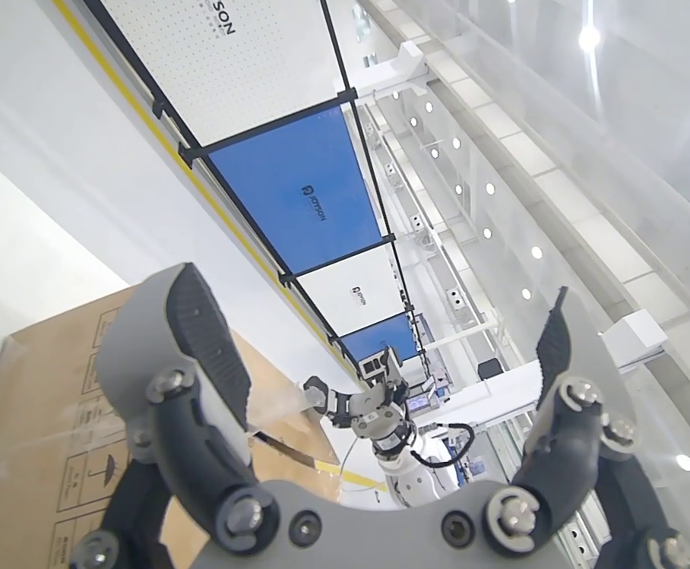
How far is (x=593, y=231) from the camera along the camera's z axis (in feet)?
16.80

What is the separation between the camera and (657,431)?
4.59 metres

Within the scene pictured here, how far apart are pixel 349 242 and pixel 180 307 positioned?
10.216 feet

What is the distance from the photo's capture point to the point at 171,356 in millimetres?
88

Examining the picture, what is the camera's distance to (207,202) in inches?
95.43

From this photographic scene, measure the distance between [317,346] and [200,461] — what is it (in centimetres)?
376.2

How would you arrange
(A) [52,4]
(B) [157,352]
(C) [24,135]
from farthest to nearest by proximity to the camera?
(A) [52,4], (C) [24,135], (B) [157,352]

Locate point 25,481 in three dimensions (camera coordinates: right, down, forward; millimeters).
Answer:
(-204, 125, 240)

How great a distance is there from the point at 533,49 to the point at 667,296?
4368mm

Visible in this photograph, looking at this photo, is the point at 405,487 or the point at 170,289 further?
the point at 405,487

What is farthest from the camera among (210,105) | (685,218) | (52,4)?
(685,218)

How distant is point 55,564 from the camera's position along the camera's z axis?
0.662 feet

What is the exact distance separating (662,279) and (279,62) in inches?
223.80

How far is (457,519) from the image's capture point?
6.2 centimetres

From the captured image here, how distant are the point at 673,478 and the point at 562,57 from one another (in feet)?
20.90

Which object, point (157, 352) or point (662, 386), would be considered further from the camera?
point (662, 386)

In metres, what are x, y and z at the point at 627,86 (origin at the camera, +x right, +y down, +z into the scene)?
(3.779, -2.667, 4.305)

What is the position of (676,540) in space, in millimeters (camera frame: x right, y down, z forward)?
(60, 47, 57)

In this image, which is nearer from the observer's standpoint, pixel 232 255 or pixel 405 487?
pixel 405 487

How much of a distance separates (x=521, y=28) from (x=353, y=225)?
5171mm

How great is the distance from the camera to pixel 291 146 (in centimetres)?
243.6

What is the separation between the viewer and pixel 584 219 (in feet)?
17.19

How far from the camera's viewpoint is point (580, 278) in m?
5.33
